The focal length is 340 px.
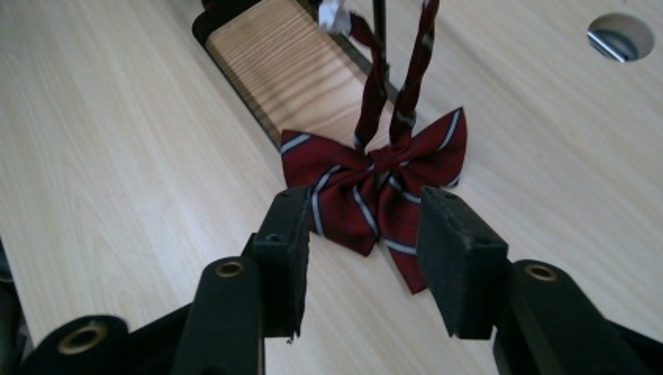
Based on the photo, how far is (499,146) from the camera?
0.263 metres

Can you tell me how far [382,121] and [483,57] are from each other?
0.110 m

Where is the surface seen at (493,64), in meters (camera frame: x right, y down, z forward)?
(0.137, -0.104, 0.286)

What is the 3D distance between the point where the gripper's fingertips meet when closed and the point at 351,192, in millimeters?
128

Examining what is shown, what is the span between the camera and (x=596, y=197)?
0.801 feet

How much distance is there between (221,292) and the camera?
62mm

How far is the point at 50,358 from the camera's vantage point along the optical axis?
5.0 centimetres

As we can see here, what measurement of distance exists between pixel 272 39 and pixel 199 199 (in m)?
0.155

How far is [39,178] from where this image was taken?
29.5 cm

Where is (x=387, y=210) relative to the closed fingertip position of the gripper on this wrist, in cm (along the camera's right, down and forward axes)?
(3.0, 1.0, 12.7)

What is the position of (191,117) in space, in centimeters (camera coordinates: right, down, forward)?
(-12.3, -6.1, 29.8)

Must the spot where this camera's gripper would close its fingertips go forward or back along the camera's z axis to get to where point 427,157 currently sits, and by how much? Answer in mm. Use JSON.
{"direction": "forward", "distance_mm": 120}

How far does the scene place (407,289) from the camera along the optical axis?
238mm

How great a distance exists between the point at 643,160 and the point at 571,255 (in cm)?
9.4

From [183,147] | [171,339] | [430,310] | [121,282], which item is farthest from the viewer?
[183,147]

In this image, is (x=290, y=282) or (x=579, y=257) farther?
(x=579, y=257)

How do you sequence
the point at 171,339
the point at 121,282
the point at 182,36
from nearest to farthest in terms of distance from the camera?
the point at 171,339
the point at 121,282
the point at 182,36

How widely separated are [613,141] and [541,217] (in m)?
0.085

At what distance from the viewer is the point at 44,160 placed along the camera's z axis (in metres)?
0.301

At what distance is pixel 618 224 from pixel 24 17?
1.900 ft

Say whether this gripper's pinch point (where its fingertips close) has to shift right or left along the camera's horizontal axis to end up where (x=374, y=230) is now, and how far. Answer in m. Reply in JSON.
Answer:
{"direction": "right", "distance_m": 0.022}

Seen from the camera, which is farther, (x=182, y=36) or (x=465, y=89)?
(x=182, y=36)

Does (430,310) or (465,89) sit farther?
(465,89)

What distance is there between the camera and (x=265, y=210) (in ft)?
0.871

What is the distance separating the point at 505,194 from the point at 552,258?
0.053 meters

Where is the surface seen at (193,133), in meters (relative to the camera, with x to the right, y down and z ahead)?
(-0.119, -0.047, 0.293)

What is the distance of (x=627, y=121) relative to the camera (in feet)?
0.850
